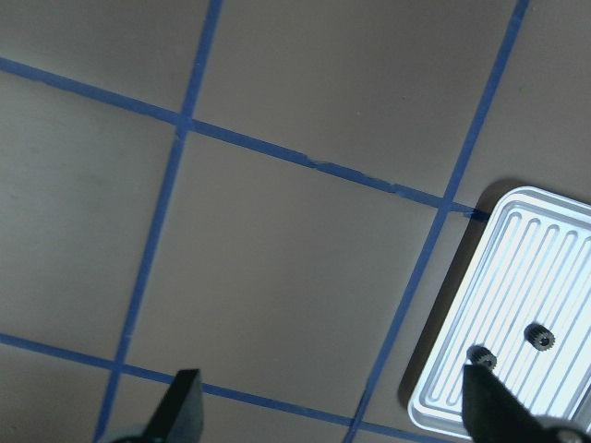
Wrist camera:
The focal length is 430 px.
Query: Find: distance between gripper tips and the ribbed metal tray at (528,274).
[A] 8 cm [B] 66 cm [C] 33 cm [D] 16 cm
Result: C
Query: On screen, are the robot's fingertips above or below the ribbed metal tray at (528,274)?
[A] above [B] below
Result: B
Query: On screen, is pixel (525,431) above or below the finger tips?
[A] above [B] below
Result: B
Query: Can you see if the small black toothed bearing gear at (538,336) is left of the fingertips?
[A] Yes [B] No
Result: B
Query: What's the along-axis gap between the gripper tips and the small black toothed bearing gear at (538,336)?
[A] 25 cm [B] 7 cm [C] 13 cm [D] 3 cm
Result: A
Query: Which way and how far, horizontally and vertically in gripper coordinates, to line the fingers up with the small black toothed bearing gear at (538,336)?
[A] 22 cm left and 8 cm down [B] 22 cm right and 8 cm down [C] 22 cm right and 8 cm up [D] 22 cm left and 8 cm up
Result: B
